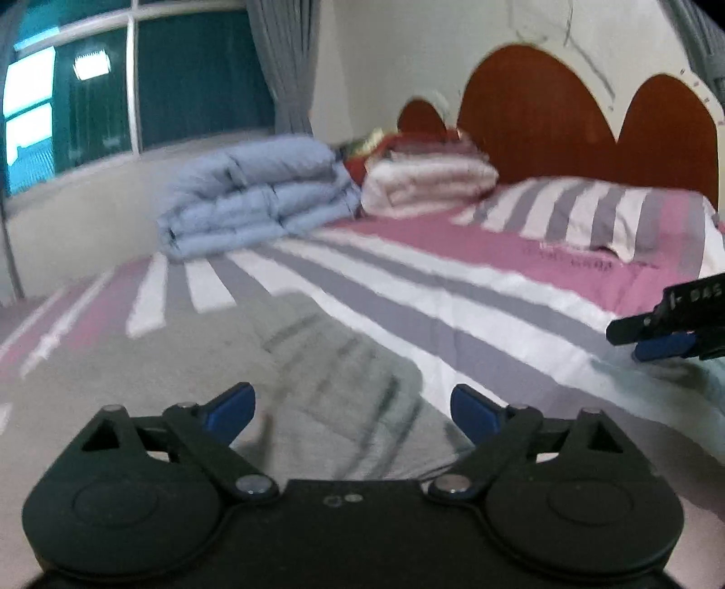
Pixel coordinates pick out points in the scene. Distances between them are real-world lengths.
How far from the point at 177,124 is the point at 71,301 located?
1202 millimetres

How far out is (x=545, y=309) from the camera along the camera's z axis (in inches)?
11.86

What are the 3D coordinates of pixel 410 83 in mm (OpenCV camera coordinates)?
(261, -1067, 1318)

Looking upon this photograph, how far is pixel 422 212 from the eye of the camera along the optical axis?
3.035 ft

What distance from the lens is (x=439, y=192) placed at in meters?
0.976

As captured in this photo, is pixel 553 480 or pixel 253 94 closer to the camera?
pixel 553 480

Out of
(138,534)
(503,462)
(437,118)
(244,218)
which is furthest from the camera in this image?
(437,118)

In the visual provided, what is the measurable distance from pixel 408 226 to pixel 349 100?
1.470 meters

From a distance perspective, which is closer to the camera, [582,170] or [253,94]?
[582,170]

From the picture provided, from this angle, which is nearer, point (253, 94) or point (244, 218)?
point (244, 218)

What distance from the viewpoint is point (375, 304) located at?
36.4cm

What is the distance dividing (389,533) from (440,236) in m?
0.643

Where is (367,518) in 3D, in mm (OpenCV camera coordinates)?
(2, 37, 52)

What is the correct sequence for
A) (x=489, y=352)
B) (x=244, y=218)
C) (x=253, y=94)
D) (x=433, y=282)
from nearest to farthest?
(x=489, y=352) < (x=433, y=282) < (x=244, y=218) < (x=253, y=94)

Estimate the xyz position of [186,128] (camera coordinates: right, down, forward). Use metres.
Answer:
(-0.861, -0.932, 1.394)

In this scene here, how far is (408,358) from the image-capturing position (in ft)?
0.843

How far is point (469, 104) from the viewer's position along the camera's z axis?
3.487ft

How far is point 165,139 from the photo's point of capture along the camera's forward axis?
134.9 cm

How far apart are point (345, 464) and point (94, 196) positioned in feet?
5.640

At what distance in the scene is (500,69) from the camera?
2.875 feet

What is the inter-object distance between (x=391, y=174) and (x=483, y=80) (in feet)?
1.937

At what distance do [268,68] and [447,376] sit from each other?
6.055 feet

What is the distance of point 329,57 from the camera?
161.6 centimetres
